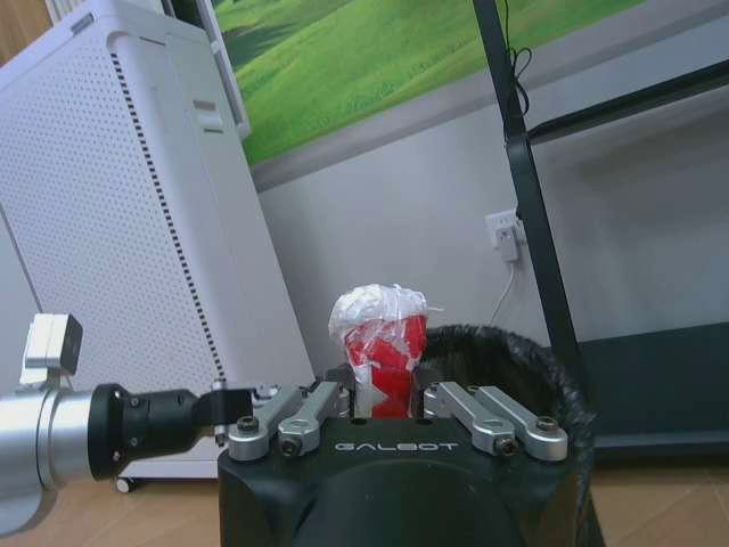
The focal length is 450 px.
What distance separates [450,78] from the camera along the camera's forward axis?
1074 millimetres

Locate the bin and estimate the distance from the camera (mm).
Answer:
[513, 359], 314 mm

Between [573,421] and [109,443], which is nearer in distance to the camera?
[573,421]

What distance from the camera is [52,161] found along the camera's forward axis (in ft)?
3.153

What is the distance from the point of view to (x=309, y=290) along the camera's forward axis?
1394 millimetres

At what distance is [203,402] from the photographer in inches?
13.22

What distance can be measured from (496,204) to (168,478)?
1.041 metres

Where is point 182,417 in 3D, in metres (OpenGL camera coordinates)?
(-0.134, -0.107, -0.337)

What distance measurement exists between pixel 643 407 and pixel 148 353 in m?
0.974

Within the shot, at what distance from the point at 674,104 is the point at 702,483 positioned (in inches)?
28.32

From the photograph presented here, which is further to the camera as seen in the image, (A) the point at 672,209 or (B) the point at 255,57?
(B) the point at 255,57

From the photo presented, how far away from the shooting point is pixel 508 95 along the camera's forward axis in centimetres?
90.6

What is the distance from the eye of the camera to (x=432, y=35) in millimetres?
1067

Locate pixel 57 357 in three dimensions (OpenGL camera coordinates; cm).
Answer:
(-22.9, -6.1, -33.6)

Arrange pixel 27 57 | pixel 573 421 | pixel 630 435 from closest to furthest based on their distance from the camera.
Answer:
1. pixel 573 421
2. pixel 630 435
3. pixel 27 57

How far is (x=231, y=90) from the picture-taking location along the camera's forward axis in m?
1.317

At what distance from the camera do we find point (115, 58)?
830 millimetres

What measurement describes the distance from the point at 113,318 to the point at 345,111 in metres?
0.779
